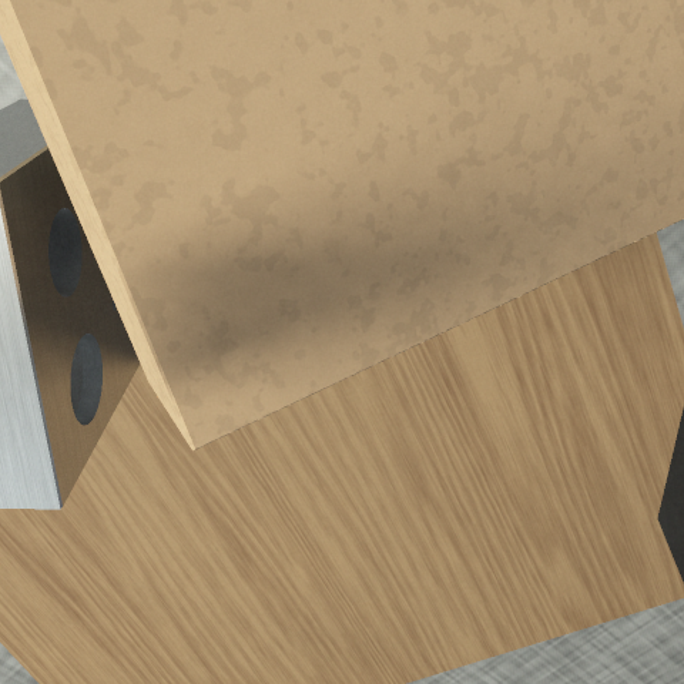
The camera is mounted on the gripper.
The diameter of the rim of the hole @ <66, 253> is 21 mm.
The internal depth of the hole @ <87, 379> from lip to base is 5 mm.
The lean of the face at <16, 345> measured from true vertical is 90 degrees.
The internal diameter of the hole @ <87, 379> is 24 mm.
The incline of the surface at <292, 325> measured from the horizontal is 28 degrees.
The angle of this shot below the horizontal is 62 degrees.
